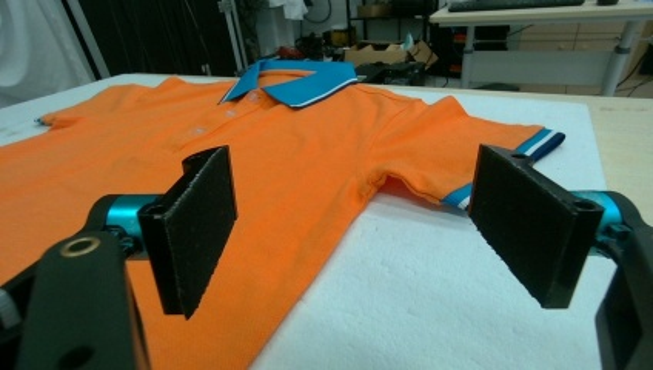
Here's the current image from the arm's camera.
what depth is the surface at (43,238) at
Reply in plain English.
From where the picture was taken, the surface at (43,238) is about 0.22 metres away.
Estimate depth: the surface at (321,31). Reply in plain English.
The distance between the lens and the surface at (321,31) is 2.79 metres.
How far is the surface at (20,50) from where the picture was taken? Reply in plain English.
The surface at (20,50) is at a depth of 1.20 metres.
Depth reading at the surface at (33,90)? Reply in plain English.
The camera sees the surface at (33,90) at a depth of 1.25 metres.
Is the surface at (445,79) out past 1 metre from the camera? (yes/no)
yes
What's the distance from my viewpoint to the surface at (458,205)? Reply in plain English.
The surface at (458,205) is at a depth of 0.20 metres.
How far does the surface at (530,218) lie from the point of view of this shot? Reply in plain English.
From the lens, the surface at (530,218) is about 0.08 metres away.
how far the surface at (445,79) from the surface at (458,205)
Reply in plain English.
Straight-line distance, the surface at (445,79) to the surface at (458,205): 1.83 metres.
